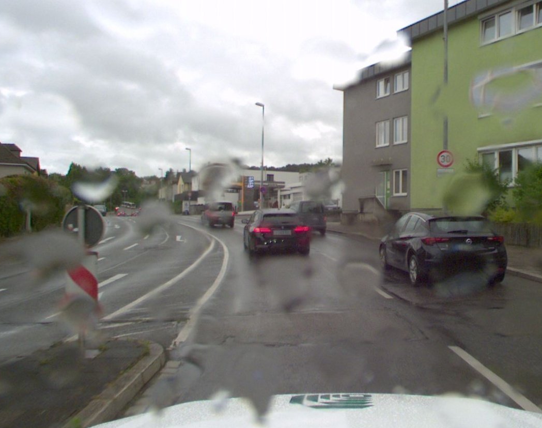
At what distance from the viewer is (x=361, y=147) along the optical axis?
34023mm

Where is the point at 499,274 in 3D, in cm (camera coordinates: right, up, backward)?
(405, -104, -840)

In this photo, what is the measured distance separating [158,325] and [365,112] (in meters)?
30.6

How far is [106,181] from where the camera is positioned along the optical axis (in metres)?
5.26

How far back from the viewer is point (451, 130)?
23.2m

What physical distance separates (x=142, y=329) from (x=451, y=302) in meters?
5.49

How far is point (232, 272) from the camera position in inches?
478

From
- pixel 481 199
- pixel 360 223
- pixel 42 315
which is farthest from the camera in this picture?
pixel 360 223

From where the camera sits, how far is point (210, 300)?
872 cm

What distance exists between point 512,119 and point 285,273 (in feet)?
46.3

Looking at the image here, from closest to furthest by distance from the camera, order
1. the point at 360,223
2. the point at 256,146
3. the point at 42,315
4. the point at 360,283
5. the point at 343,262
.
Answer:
the point at 42,315 → the point at 360,283 → the point at 343,262 → the point at 360,223 → the point at 256,146

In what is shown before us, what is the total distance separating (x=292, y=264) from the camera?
572 inches

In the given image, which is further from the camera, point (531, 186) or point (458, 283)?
point (531, 186)

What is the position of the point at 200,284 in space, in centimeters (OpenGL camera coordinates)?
(-135, -142, -1051)

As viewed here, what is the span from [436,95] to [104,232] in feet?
73.4

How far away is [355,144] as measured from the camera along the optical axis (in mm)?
34545

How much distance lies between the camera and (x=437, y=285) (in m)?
8.68

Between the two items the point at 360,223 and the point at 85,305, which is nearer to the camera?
the point at 85,305

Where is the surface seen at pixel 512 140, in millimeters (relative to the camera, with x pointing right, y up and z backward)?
(10415, 3104, -20234)

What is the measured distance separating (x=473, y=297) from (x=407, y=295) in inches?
44.9

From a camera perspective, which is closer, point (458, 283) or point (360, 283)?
point (458, 283)

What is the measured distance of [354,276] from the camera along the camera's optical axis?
11.1 metres

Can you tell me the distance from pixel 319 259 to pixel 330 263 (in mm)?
342
